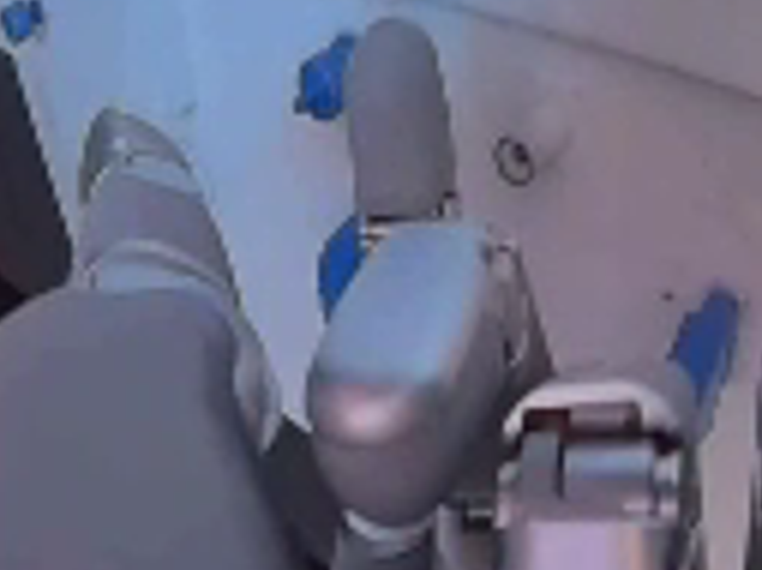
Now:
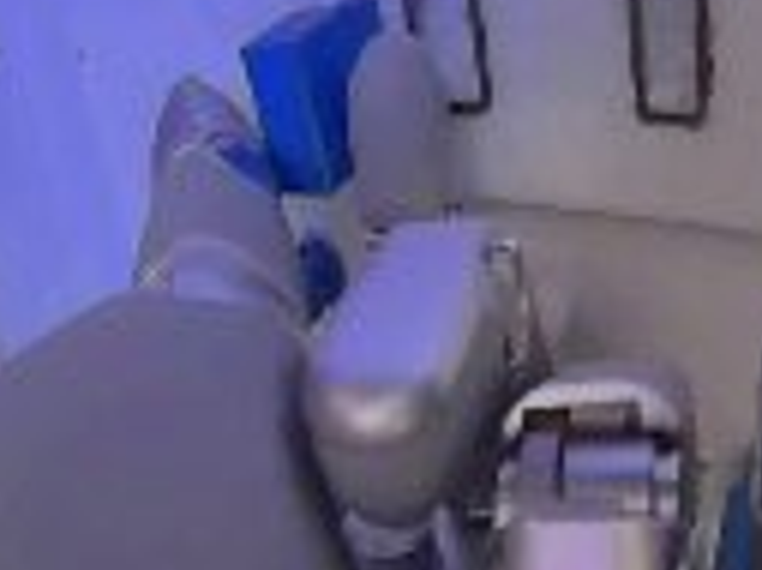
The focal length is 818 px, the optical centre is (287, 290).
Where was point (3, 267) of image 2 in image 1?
[62, 33]
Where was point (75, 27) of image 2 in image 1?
out of view
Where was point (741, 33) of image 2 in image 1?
out of view
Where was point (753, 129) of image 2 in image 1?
out of view
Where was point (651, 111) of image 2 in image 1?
out of view
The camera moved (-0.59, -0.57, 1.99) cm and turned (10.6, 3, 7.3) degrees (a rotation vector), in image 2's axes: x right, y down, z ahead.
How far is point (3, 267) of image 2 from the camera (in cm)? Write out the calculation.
Same point in image 1: (62, 33)
Lens distortion: too large to triangulate
Depth ≈ 26.5 cm
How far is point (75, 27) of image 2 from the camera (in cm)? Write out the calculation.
Same point in image 1: out of view, so can't triangulate
Depth ≈ 20.1 cm
